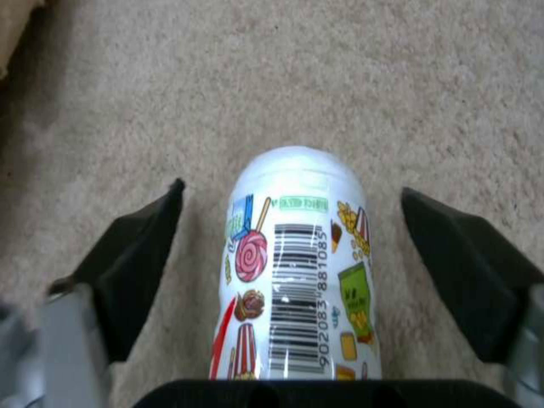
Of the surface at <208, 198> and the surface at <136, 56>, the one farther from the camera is the surface at <136, 56>.
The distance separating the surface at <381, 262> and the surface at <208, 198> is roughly 87 mm.
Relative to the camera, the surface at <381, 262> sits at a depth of 132 mm.
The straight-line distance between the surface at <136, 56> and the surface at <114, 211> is 76 mm.
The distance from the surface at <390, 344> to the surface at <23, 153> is 194 mm.
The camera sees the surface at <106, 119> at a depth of 153 mm.
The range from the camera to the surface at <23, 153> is 144 mm.
